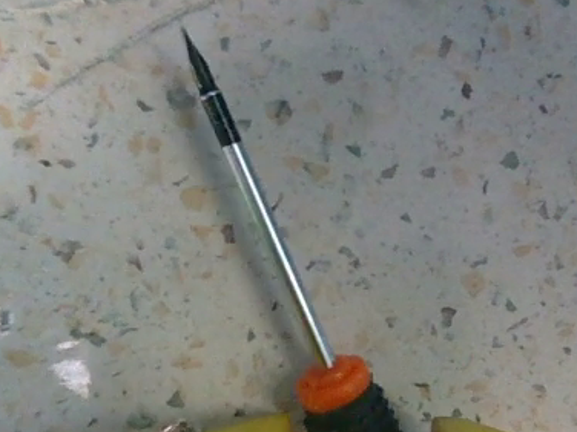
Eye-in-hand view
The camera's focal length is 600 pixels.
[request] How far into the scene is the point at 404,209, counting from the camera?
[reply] 9.0 cm
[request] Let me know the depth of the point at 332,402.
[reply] 8.6 cm
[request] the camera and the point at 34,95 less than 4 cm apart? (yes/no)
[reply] No
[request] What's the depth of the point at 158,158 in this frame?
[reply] 8.8 cm
